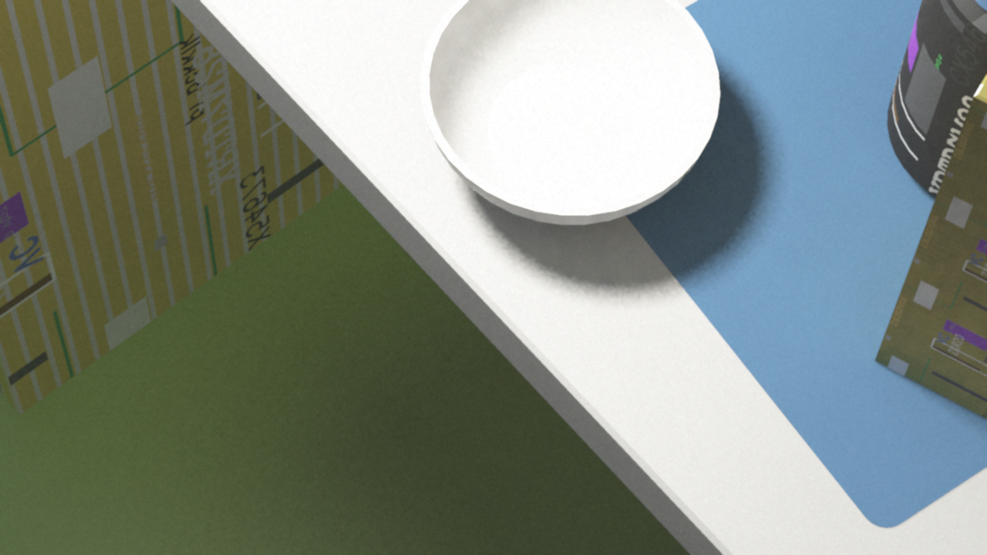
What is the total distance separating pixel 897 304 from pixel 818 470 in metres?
0.067

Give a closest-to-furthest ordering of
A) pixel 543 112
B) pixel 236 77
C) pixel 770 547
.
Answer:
pixel 770 547 → pixel 543 112 → pixel 236 77

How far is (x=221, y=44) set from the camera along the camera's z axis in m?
1.001

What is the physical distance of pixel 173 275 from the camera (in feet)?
6.234

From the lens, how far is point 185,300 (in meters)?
1.939

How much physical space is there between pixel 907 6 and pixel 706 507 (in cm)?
22.8

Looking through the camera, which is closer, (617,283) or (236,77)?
(617,283)

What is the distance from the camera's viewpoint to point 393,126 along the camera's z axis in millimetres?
964

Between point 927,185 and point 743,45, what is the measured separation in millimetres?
93

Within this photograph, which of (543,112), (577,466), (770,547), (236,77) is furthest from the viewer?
(577,466)

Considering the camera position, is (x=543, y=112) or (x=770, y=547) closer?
(x=770, y=547)

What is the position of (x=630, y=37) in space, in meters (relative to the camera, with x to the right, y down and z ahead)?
(0.052, -0.091, 0.967)

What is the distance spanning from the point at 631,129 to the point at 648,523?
937 mm

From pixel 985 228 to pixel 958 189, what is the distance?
0.019 m

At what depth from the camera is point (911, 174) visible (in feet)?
3.125

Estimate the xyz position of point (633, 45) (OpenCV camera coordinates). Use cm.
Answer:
(5.3, -8.8, 96.7)

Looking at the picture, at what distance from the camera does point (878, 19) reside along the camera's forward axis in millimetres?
992

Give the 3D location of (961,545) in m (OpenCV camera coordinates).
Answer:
(0.163, 0.094, 0.892)

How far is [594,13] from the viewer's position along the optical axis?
0.968 metres

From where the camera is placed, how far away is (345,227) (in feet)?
6.471

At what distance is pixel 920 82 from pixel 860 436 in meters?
0.128

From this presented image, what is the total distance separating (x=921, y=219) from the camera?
3.123 feet
